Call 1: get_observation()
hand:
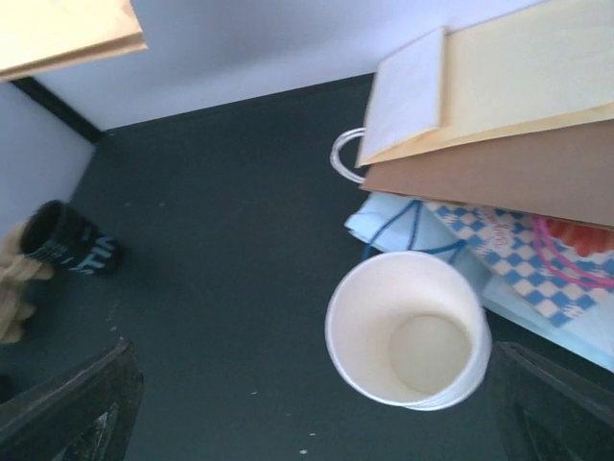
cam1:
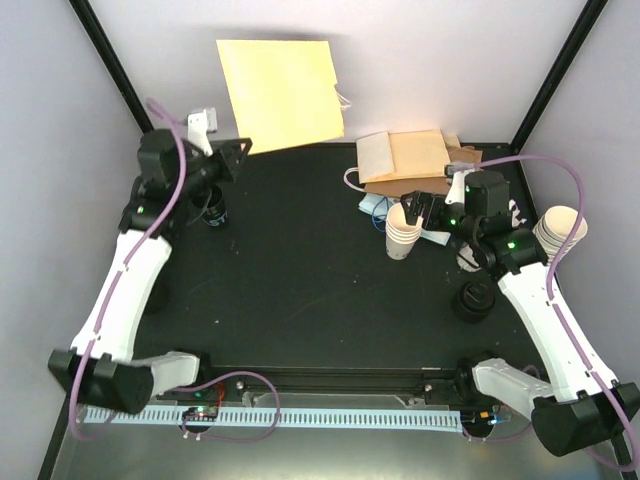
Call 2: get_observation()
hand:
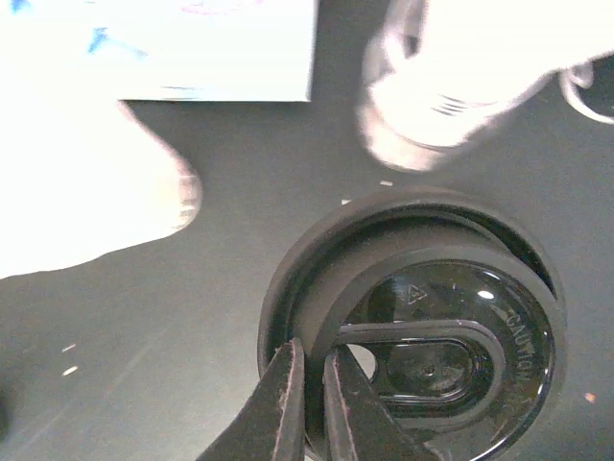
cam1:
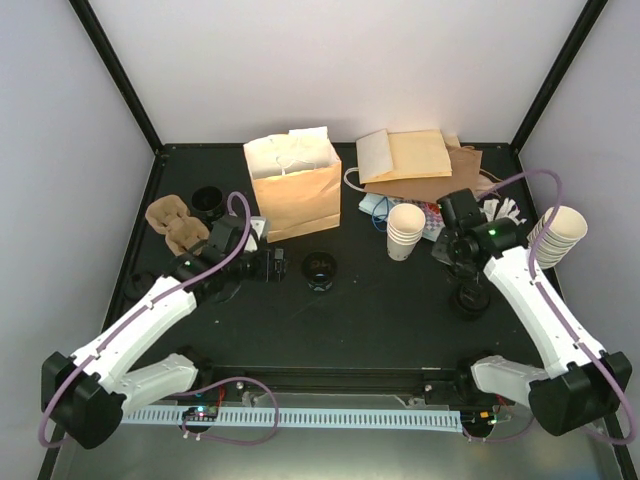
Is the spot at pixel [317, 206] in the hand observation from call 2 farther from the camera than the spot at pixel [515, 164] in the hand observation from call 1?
No.
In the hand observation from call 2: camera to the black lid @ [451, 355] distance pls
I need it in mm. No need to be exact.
98
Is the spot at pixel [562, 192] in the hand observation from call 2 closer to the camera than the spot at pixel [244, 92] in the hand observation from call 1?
Yes.
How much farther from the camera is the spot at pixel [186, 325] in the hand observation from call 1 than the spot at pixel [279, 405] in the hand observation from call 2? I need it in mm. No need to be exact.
419
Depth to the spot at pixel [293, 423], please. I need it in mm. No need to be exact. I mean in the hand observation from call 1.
370
